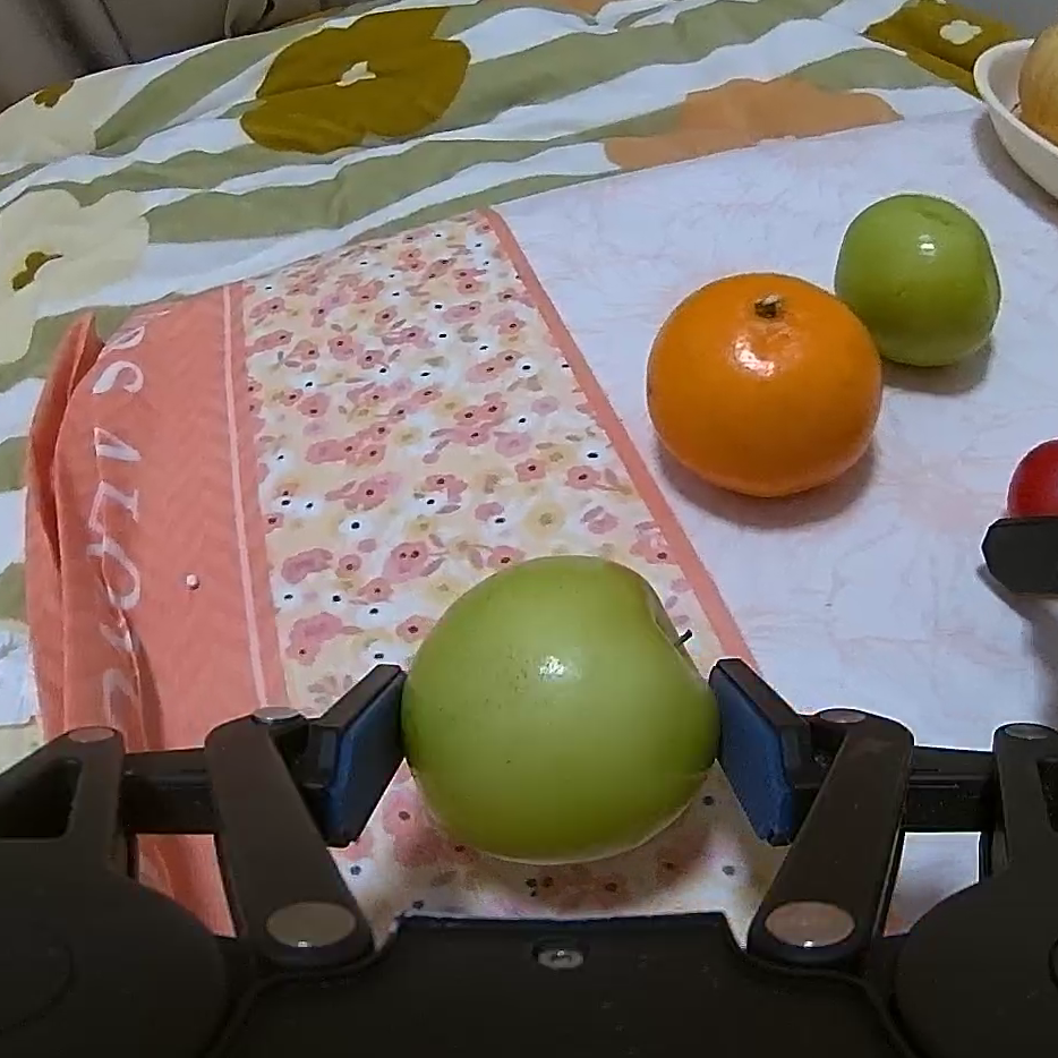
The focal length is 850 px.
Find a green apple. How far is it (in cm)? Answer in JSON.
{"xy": [556, 710], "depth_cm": 12.0}
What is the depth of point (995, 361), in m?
0.247
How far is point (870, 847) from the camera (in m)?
0.073
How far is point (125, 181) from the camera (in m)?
0.773
